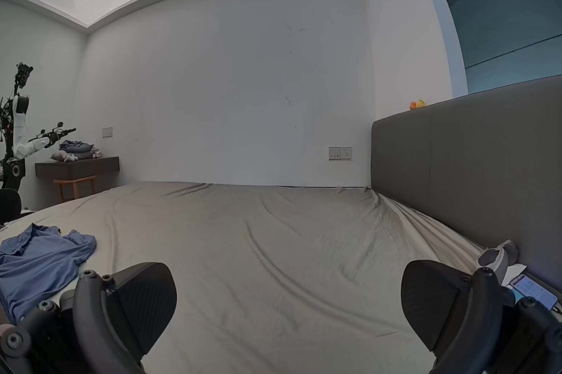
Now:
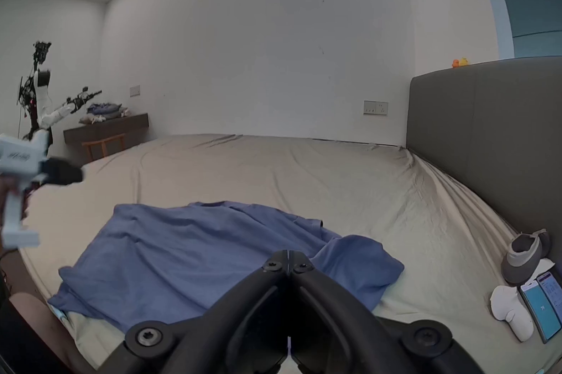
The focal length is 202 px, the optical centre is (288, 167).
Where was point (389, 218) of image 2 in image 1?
[359, 256]
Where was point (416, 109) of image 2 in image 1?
[378, 151]
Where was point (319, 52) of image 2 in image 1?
[286, 103]
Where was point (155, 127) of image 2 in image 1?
[125, 171]
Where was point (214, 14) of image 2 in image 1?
[188, 62]
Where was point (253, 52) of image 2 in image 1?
[224, 102]
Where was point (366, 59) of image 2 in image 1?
[329, 107]
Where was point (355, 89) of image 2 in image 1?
[320, 136]
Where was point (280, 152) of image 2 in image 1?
[251, 201]
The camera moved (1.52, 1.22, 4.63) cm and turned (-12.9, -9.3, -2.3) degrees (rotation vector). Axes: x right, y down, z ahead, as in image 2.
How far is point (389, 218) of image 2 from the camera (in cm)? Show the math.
Match in image 1: (359, 256)
Lens distortion: too large to triangulate
Depth by eye ~ 47.0 cm
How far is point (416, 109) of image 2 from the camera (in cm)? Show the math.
Match in image 1: (378, 151)
Lens distortion: too large to triangulate
Depth by eye ~ 106.5 cm
